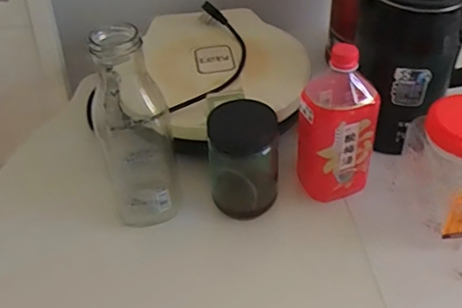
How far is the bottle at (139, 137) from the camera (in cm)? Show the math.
Edges: (100, 28), (162, 222)
Physical size ~ 23.3 cm
Size in the image = sqrt((162 - 100)**2 + (222 - 28)**2) = 204 px
Focal length ~ 500 px
Distance from the camera = focal length * physical size / size in the image = 500 * 23.3 / 204 = 57.1 cm
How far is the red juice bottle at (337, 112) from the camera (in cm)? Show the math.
Edges: (346, 42), (325, 202)
Physical size ~ 19.5 cm
Size in the image = sqrt((346 - 325)**2 + (202 - 42)**2) = 161 px
Distance from the camera = focal length * physical size / size in the image = 500 * 19.5 / 161 = 60.6 cm
